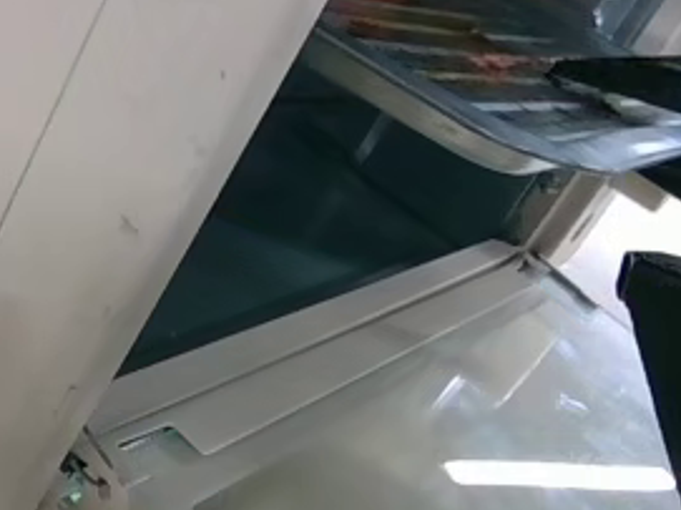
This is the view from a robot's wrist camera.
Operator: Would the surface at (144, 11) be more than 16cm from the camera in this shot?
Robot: no
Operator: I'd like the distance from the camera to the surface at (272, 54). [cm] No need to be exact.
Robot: 11cm
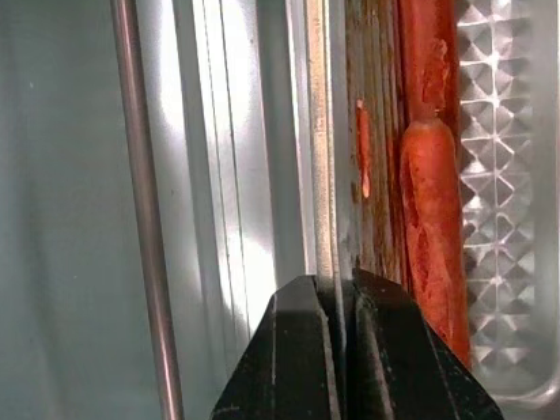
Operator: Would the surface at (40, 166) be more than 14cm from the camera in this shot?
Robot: yes
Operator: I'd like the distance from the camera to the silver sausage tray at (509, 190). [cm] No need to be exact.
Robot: 22cm
